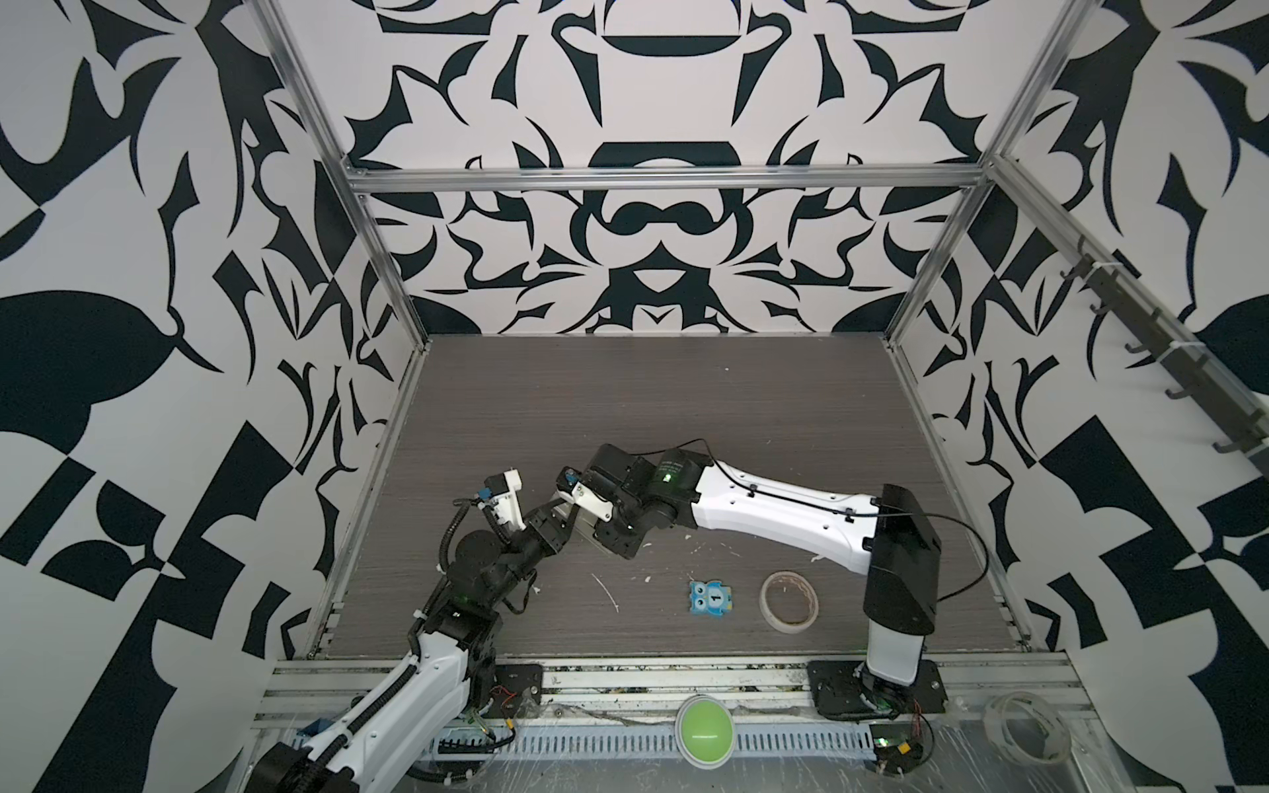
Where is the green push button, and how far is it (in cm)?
(705, 727), 70.5 cm
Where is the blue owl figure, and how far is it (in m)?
(714, 597), 0.828 m
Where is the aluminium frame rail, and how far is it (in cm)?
(509, 174), 95.1 cm
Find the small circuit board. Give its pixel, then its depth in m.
(896, 749), 0.717 m
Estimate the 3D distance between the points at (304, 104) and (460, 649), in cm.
87.9
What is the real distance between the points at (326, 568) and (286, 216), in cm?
62.3
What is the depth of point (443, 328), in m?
1.252
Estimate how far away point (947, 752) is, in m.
0.708
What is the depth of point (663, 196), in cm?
99.6
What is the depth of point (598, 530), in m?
0.687
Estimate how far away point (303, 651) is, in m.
0.836
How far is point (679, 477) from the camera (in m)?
0.559
